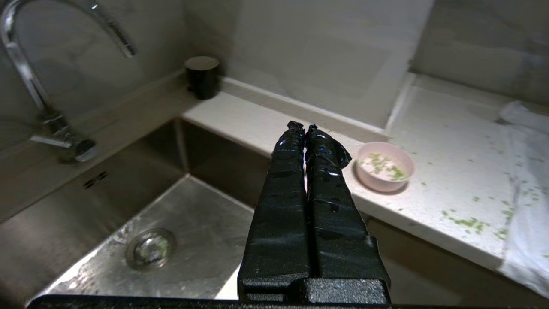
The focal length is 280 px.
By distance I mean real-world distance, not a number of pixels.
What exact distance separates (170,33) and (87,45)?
0.23m

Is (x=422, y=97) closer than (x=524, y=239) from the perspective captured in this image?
No

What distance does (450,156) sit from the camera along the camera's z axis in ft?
2.20

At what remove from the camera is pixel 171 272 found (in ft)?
2.14

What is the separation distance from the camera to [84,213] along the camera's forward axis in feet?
2.04

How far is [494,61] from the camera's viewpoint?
828mm

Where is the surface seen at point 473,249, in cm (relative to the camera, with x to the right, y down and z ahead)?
(35.1, 16.3, 49.3)

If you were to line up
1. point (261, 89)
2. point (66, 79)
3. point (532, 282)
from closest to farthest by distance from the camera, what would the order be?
point (532, 282) < point (66, 79) < point (261, 89)

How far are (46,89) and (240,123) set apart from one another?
1.362 ft

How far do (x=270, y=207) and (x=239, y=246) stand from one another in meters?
0.66

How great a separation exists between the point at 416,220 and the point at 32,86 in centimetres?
74.4

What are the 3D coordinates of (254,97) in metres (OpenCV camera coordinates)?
(-0.061, -0.169, 0.790)

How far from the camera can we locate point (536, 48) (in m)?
0.77

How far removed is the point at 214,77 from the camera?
774mm

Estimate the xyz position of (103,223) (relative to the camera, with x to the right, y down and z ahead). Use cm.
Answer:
(-41.9, 16.1, 67.7)

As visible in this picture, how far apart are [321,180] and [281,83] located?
67.2 centimetres

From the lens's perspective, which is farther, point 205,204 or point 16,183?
point 205,204

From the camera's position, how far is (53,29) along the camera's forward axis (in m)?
0.55

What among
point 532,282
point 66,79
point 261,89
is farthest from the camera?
point 261,89

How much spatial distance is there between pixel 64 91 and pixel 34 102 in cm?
10.3

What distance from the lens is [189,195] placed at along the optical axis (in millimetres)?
805

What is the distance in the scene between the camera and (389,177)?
1.925 feet

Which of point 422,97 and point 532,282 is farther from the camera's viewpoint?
point 422,97
